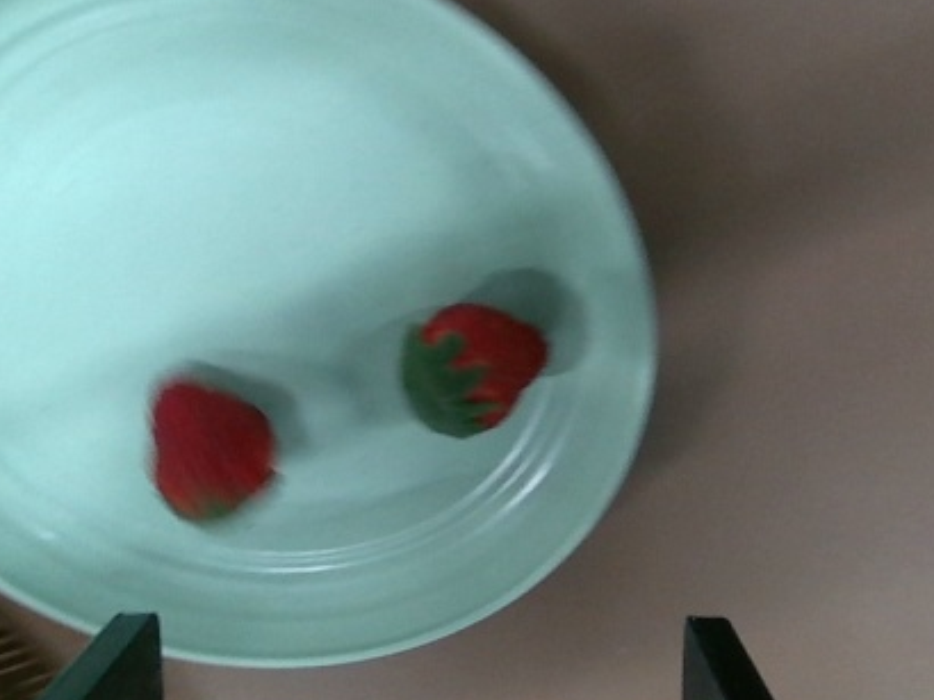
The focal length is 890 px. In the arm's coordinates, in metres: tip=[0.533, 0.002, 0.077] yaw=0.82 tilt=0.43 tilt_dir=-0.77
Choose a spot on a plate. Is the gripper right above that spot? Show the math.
Plate: at (133, 153)
Spot straight below the gripper: (442, 376)
Offset right in the image ~ -0.068 m
Offset up in the image ~ 0.066 m
Image right, in the arm's axes = (cos(yaw), sin(yaw)) = (cos(0.82), sin(0.82)) = (0.682, 0.731)
Image up, in the arm's axes = (-sin(yaw), cos(yaw)) = (-0.731, 0.682)
Move = offset right * image right + offset up * image up = -0.068 * (0.682, 0.731) + 0.066 * (-0.731, 0.682) = (-0.095, -0.005) m
New position = tip + move = (0.533, 0.002) + (-0.095, -0.005) = (0.438, -0.003) m
Distance to move = sqrt((-0.095)**2 + (-0.005)**2) = 0.095 m
Lined up (within 0.02 m)? 0.095 >= 0.02, so no
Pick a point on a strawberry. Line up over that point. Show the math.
Strawberry: at (470, 359)
Spot straight below the gripper: (442, 376)
Offset right in the image ~ 0.009 m
Offset up in the image ~ 0.024 m
Image right, in the arm's axes = (cos(yaw), sin(yaw)) = (cos(0.82), sin(0.82)) = (0.682, 0.731)
Image up, in the arm's axes = (-sin(yaw), cos(yaw)) = (-0.731, 0.682)
Move = offset right * image right + offset up * image up = 0.009 * (0.682, 0.731) + 0.024 * (-0.731, 0.682) = (-0.011, 0.023) m
New position = tip + move = (0.533, 0.002) + (-0.011, 0.023) = (0.522, 0.025) m
Distance to move = sqrt((-0.011)**2 + 0.023**2) = 0.025 m
Lined up already (within 0.02 m)? 0.025 >= 0.02, so no
